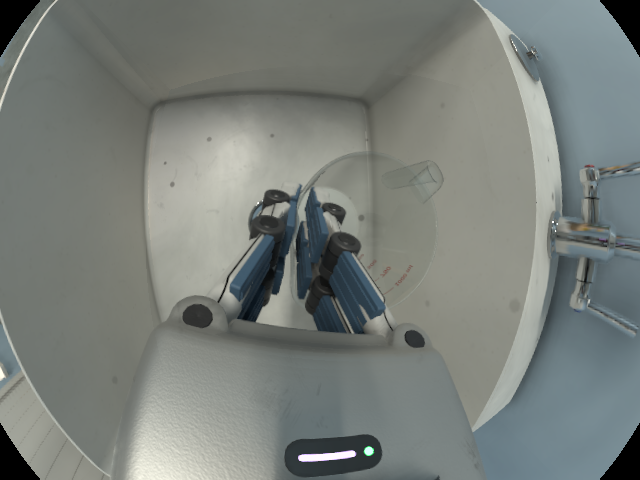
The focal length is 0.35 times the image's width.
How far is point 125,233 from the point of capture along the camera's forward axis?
0.26 meters

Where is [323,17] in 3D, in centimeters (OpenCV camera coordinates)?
(0.4, -27.1, 17.3)

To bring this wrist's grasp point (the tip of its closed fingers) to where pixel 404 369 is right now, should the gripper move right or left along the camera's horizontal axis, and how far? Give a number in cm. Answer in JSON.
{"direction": "right", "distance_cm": 3.7}

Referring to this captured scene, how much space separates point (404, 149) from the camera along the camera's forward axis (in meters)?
0.31

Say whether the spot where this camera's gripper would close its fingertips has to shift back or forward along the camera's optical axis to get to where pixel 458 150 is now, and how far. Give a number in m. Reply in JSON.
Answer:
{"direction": "forward", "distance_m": 0.065}

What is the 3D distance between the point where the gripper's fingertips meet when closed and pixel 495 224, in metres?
0.20

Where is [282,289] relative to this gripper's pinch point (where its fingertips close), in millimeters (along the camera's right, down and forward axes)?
(-54, 101, 252)

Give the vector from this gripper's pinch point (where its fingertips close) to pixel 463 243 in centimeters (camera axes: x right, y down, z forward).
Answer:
(18.3, 1.3, 7.5)

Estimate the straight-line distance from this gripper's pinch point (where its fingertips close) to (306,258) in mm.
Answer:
29

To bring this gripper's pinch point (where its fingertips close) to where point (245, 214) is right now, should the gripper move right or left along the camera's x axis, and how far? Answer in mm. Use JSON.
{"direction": "left", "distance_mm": 114}

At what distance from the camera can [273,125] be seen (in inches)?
14.15

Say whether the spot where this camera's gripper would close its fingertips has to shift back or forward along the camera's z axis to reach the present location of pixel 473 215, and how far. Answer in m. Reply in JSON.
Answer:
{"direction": "forward", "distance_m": 0.058}

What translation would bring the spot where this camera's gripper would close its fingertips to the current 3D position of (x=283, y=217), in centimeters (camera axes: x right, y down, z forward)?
(-0.3, -0.2, -3.9)

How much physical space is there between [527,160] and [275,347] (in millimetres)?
240

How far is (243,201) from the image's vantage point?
1.197 ft

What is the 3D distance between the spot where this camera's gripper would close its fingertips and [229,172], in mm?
271

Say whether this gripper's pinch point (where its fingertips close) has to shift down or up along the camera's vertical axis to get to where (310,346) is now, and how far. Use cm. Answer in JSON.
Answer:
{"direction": "down", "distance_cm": 3.5}

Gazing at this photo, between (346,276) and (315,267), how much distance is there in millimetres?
39

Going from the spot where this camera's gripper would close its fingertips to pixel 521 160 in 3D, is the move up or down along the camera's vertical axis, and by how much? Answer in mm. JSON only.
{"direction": "up", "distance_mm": 65}

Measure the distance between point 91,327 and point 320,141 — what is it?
18.44 inches
